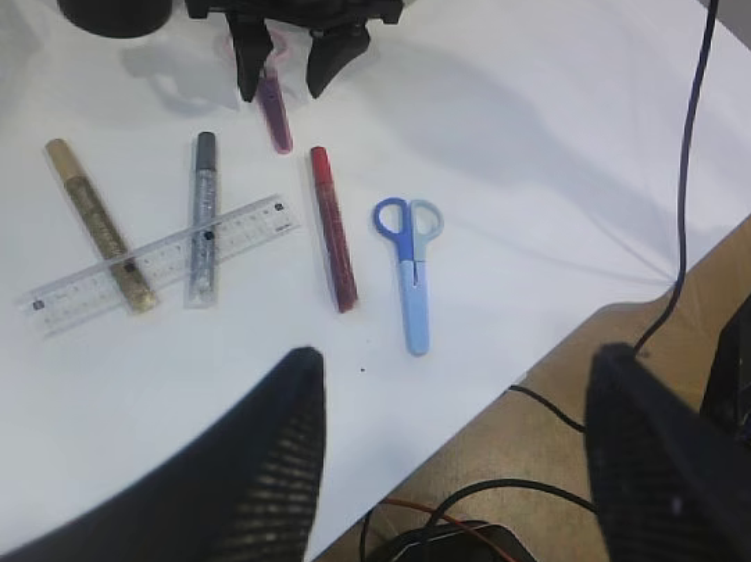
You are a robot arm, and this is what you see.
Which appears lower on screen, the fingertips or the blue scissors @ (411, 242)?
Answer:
the fingertips
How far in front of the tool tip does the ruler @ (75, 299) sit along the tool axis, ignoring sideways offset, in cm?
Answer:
approx. 24.7 centimeters
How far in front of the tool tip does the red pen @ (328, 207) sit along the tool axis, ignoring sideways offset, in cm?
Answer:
approx. 34.7 centimeters
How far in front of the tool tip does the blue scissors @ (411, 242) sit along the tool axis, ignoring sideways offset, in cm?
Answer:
approx. 34.9 centimeters
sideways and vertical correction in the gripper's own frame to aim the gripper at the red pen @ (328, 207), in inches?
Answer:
left: 3.4 inches and down: 3.7 inches
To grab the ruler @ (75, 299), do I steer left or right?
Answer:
left
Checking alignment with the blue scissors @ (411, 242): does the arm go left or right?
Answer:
left
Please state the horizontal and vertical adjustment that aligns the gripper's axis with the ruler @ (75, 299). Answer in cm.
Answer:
left: 21.5 centimeters and down: 11.4 centimeters
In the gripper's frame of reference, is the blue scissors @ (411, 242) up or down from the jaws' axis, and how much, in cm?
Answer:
down: 12.2 centimeters
